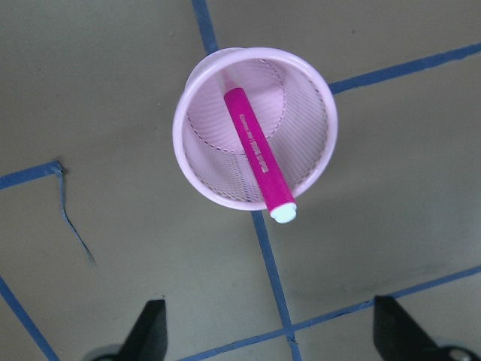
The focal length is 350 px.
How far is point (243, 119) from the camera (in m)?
0.22
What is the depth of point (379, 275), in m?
0.37
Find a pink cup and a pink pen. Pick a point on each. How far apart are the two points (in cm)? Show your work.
Pink cup: pixel (319, 150), depth ~ 20.3 cm
Pink pen: pixel (255, 154), depth ~ 20.6 cm
Gap in the image plane ~ 3.7 cm
Depth gap = 20.6 - 20.3 = 0.3 cm
Distance = sqrt(gap in the image plane**2 + depth gap**2) = sqrt(3.7**2 + 0.3**2) = 3.7 cm
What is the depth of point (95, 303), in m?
0.33
